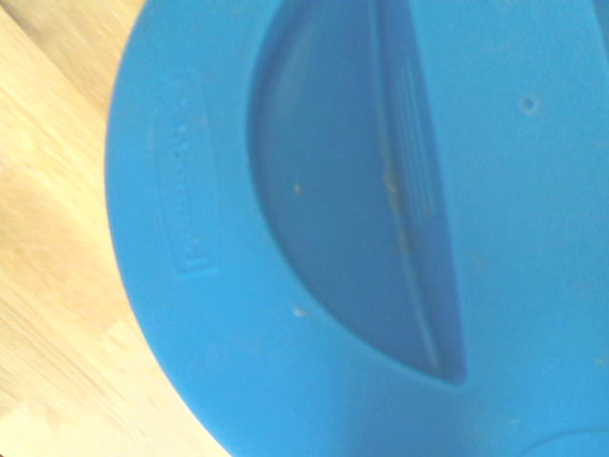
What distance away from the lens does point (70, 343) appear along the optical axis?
1.233ft

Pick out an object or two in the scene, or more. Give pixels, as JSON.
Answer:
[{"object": "blue lid", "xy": [362, 228]}]

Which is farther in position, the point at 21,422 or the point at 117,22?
the point at 21,422

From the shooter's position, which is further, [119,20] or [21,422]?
[21,422]

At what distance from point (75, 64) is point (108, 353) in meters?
0.184

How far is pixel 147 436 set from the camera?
0.406 m

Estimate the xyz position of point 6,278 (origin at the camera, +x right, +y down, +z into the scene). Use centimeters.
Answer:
(-18.3, 3.4, 35.6)

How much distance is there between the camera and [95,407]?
15.48 inches

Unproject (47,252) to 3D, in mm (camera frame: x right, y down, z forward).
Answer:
(-158, 18, 355)

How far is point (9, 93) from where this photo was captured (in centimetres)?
32.5

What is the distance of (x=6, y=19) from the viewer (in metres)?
0.310

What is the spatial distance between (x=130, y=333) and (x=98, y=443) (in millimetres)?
88

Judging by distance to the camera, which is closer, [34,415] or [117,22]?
[117,22]

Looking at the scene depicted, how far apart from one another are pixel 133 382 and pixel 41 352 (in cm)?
6.1

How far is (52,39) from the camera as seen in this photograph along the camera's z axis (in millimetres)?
319

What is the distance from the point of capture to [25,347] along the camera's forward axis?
37.3cm

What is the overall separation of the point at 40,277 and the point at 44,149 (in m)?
0.081

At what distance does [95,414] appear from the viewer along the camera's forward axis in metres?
0.395
